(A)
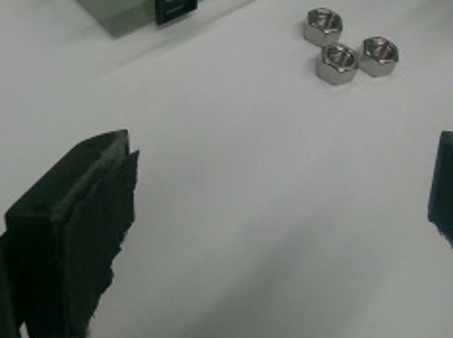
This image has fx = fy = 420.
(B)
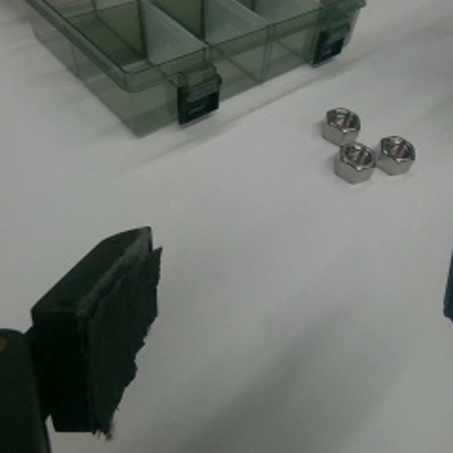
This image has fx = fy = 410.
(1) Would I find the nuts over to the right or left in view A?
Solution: right
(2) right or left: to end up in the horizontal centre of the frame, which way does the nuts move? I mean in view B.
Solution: left
